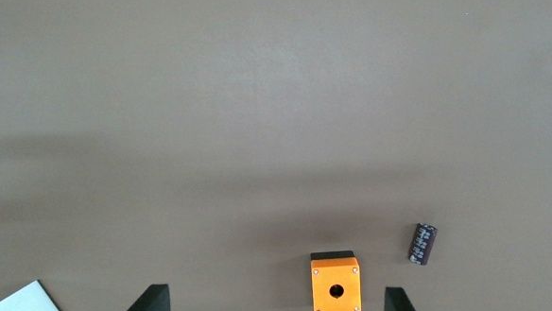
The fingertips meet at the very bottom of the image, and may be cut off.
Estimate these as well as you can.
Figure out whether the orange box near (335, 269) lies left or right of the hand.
right

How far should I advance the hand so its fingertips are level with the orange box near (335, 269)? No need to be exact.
37 cm

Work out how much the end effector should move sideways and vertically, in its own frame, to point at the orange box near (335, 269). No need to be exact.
right 6 cm / down 14 cm

